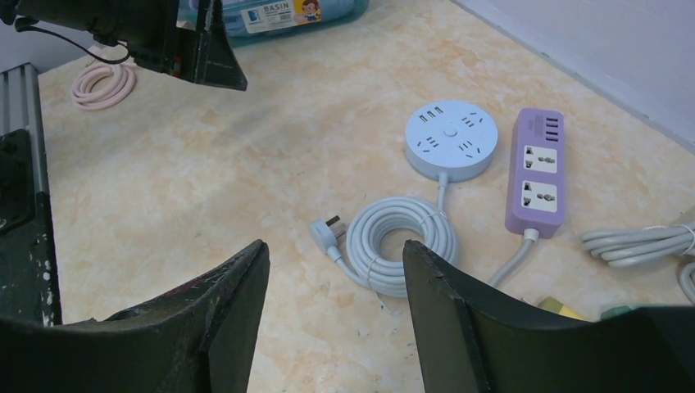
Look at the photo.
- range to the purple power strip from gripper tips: 31.9 cm
